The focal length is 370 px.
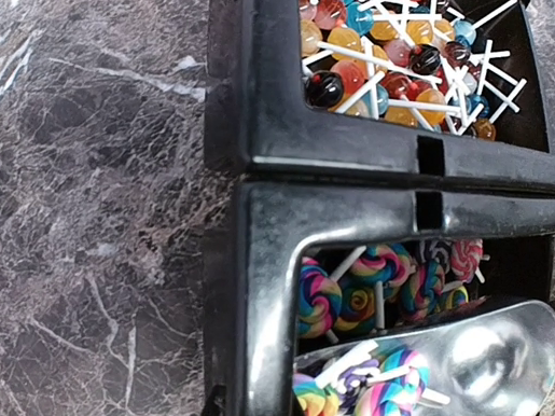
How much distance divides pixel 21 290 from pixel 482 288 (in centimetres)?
23.7

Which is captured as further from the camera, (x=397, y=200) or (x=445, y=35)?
(x=445, y=35)

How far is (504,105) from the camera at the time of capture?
6.17 inches

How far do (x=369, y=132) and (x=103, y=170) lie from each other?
144 millimetres

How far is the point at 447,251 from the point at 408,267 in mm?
23

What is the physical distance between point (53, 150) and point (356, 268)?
15.2 cm

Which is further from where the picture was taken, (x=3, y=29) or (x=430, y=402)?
(x=3, y=29)

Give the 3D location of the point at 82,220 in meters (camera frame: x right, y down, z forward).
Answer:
(-0.094, 0.006, 0.161)

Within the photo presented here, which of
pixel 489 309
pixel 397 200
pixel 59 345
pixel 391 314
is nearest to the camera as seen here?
pixel 397 200

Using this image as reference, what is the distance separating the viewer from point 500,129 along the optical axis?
0.164m

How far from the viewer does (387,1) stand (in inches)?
5.45

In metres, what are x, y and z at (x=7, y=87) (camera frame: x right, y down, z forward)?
(-0.148, -0.067, 0.158)

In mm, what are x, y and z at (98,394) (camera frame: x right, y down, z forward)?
(-90, 98, 159)

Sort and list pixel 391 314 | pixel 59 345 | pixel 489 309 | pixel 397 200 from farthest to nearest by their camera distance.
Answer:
pixel 59 345 > pixel 391 314 > pixel 489 309 > pixel 397 200

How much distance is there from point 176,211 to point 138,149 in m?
0.035

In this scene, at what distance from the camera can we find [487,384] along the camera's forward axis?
11.9 cm

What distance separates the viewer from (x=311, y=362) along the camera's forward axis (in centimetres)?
10.4

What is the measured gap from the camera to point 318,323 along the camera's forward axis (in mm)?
118

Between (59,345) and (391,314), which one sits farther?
(59,345)

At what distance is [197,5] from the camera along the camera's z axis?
17.0 cm

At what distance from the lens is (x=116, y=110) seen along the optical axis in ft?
0.539

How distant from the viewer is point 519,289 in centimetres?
15.5
